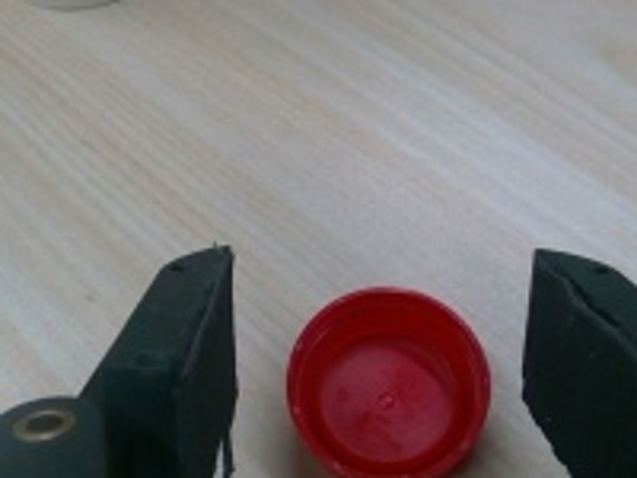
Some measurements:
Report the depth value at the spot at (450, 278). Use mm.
133 mm.
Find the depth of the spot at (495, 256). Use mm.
135 mm.
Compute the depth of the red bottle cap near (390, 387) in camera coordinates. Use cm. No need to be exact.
12 cm.
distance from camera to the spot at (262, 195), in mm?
145 mm.
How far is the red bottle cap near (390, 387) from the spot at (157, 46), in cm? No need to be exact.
10 cm.
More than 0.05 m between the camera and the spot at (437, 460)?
Yep.
